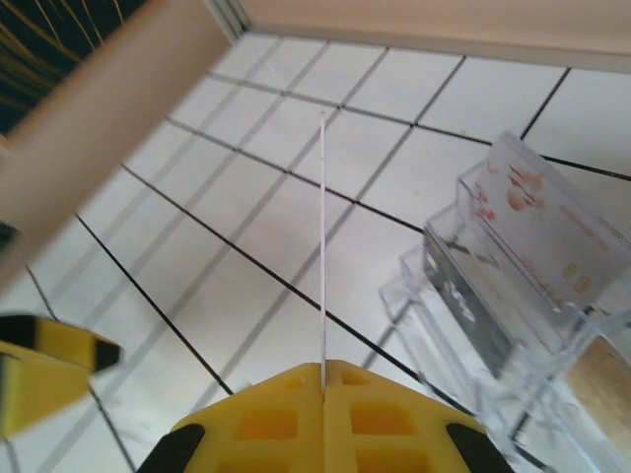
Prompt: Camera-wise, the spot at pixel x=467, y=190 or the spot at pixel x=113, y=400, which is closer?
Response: The spot at pixel x=467, y=190

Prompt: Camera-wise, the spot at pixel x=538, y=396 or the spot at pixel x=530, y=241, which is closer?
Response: The spot at pixel x=530, y=241

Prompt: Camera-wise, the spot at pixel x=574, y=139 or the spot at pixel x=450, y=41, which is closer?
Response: The spot at pixel x=574, y=139

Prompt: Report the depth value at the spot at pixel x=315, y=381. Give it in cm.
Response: 7.9 cm

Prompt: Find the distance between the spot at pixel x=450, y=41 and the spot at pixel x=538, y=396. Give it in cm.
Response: 36.5 cm

